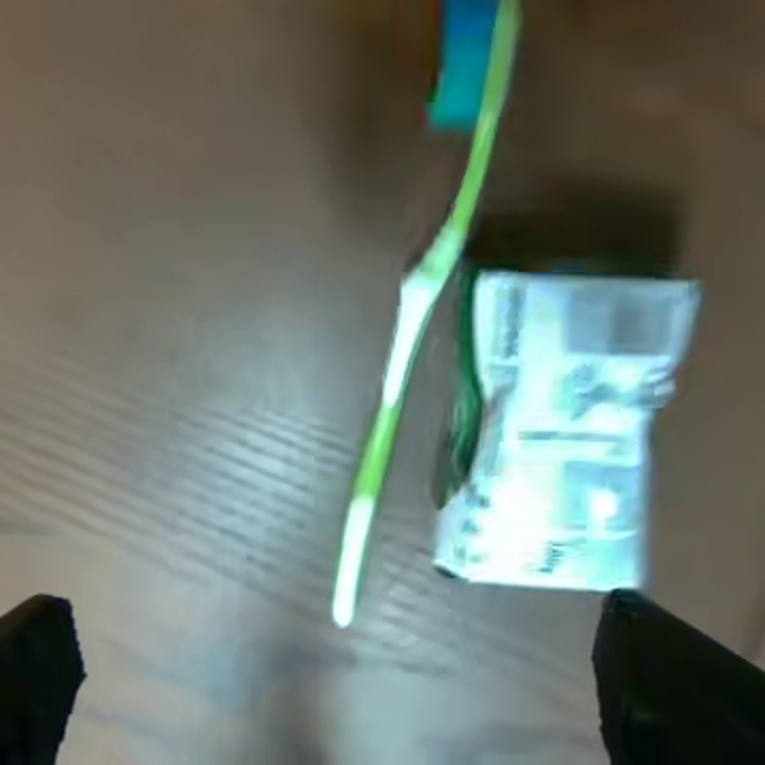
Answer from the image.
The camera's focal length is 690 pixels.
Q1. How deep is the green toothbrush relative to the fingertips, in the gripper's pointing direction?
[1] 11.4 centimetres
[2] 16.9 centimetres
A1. 1

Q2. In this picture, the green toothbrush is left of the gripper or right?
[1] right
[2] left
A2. 1

